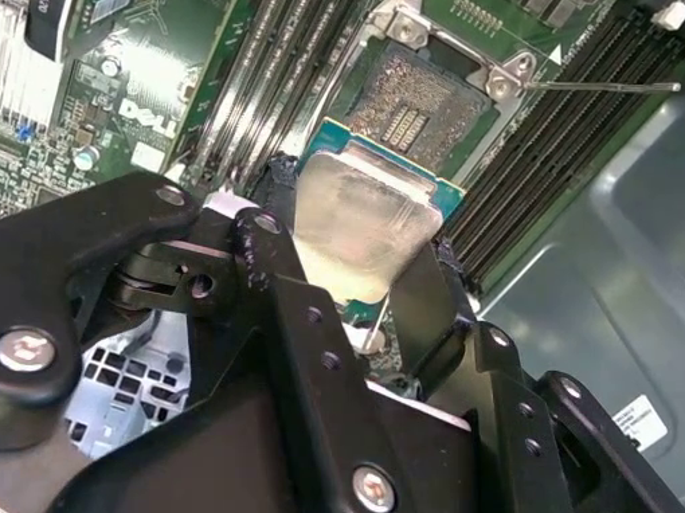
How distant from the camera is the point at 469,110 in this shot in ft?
0.75

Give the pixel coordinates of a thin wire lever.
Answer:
(603, 85)

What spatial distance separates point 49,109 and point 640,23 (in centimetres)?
23.6

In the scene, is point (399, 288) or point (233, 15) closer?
point (399, 288)

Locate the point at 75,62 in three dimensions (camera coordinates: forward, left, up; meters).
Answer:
(0.215, 0.111, 0.081)

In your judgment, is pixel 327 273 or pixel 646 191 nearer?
pixel 327 273

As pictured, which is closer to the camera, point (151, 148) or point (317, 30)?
point (317, 30)

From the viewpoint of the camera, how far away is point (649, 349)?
0.19 meters

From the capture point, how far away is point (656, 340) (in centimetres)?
19.2

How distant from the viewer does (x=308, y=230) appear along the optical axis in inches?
5.76

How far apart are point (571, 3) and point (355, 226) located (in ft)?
0.44

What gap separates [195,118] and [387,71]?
8.0 cm

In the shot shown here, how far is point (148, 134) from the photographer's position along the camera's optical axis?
9.23 inches

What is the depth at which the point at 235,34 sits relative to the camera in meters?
0.20

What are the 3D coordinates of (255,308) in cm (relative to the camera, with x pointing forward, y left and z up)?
(9.1, 1.5, -0.9)

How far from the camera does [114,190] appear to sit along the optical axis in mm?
96

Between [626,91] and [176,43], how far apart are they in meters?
0.18

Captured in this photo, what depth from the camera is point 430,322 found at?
0.13 meters
